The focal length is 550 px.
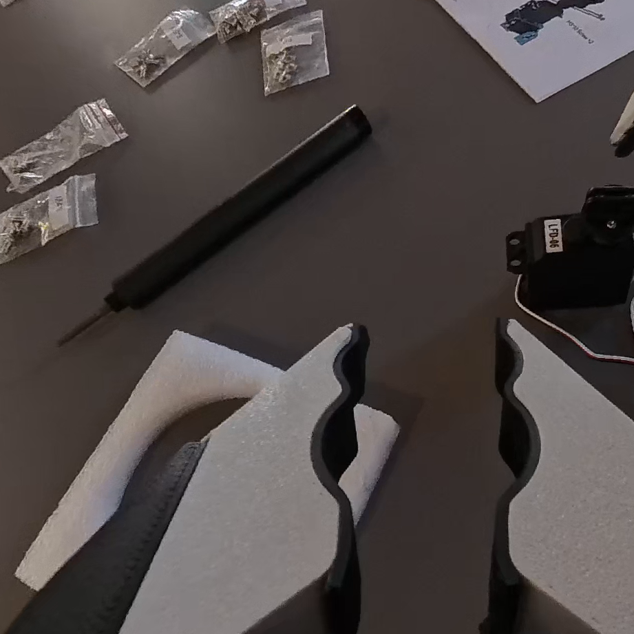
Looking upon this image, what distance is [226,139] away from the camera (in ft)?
1.143

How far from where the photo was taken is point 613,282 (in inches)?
7.96

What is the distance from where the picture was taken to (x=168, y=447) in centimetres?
26.0

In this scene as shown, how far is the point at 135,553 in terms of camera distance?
79mm

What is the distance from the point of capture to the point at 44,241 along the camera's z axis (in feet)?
1.156

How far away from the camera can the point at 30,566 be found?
0.239 metres

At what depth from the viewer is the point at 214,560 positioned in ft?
0.246

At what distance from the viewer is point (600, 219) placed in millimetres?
182
